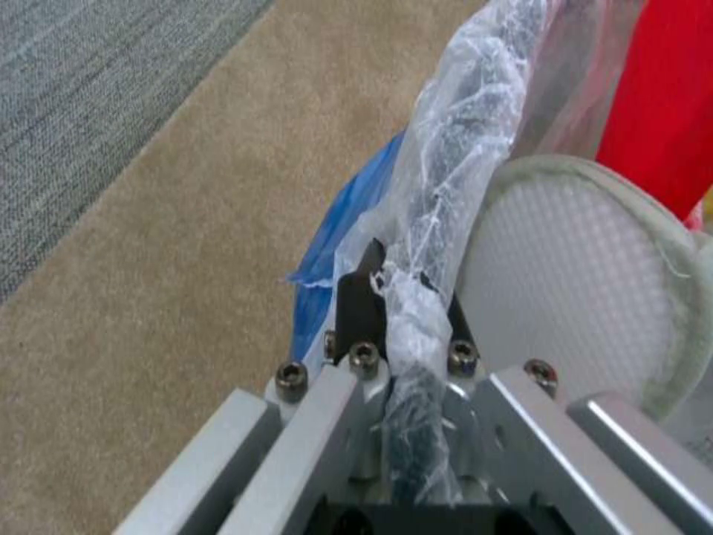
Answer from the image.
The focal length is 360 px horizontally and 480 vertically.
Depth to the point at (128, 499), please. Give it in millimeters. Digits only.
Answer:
309
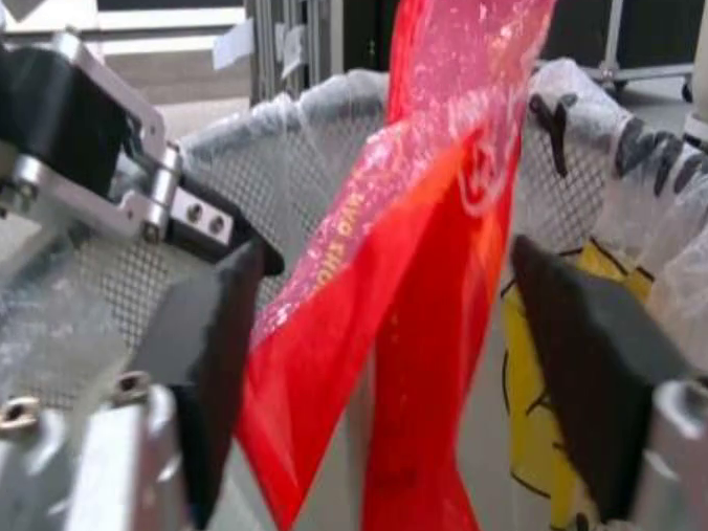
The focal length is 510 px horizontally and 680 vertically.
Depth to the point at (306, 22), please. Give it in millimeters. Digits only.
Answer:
1711
